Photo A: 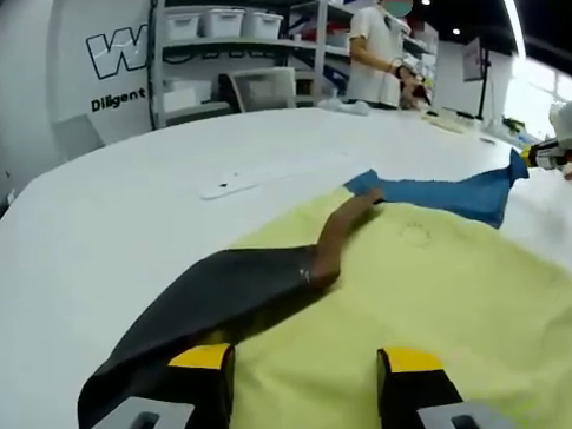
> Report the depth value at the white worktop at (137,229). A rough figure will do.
220 millimeters
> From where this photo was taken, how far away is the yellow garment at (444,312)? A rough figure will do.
130 millimeters
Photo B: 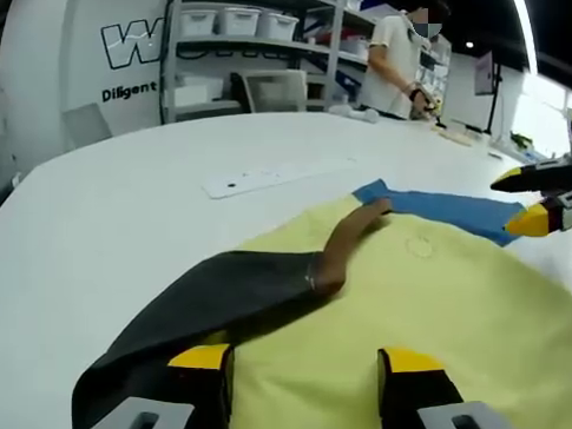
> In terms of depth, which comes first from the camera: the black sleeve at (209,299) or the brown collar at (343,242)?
The black sleeve
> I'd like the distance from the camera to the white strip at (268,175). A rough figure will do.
331 millimeters
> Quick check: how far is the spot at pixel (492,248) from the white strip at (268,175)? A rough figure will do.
285 millimeters
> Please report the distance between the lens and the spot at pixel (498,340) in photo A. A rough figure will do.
101 millimeters
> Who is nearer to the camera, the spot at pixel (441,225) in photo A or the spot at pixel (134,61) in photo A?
The spot at pixel (441,225) in photo A
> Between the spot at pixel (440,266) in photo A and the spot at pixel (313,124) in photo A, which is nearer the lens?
The spot at pixel (440,266) in photo A
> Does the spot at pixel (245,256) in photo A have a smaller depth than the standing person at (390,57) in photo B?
Yes
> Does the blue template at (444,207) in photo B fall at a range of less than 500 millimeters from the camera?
Yes
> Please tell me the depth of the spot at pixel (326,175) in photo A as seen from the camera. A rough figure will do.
328 millimeters
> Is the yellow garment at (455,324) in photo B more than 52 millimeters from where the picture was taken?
Yes
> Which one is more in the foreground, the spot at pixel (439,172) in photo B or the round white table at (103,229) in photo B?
The round white table at (103,229) in photo B
